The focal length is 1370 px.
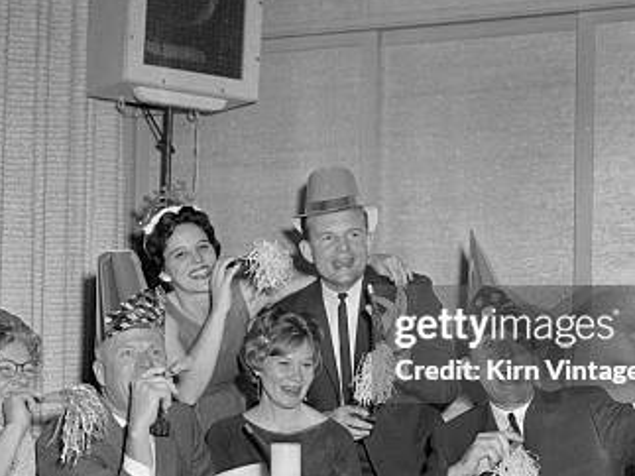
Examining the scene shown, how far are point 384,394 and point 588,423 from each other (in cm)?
65

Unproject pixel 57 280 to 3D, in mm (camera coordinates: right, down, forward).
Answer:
(-943, 154, 4953)

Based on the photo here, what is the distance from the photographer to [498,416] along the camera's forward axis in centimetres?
329

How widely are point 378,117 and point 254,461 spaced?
1.93 meters

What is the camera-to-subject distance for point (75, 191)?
5.04 meters

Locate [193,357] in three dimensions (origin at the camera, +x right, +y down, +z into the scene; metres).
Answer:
(-0.34, 0.33, 3.80)

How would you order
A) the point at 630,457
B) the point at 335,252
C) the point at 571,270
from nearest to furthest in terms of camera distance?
1. the point at 630,457
2. the point at 335,252
3. the point at 571,270

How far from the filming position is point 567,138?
15.2ft

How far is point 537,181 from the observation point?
184 inches

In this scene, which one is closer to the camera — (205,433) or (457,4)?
(205,433)

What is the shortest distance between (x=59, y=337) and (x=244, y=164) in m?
0.96

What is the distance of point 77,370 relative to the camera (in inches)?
200

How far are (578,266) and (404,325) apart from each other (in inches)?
36.6

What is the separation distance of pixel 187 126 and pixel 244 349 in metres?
2.13

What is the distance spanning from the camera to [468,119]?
15.8 feet

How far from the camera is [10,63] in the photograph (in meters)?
4.76

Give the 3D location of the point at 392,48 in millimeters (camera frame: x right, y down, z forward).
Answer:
(271, -689, 4974)

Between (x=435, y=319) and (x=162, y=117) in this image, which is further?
(x=162, y=117)

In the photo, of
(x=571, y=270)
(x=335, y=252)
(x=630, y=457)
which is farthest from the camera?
(x=571, y=270)

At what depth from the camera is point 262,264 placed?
3.96 metres

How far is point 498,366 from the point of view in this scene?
130 inches

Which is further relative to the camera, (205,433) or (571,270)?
(571,270)

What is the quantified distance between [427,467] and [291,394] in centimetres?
50
